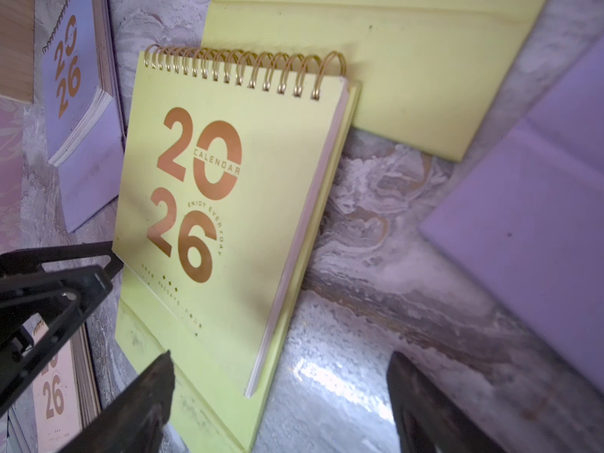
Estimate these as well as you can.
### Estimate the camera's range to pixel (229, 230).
12.3 centimetres

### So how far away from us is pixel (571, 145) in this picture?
7.5 centimetres

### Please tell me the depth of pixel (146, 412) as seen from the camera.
7.6 centimetres

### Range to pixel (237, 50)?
13.2 centimetres

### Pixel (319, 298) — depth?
11.7 centimetres

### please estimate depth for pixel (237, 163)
11.9 centimetres

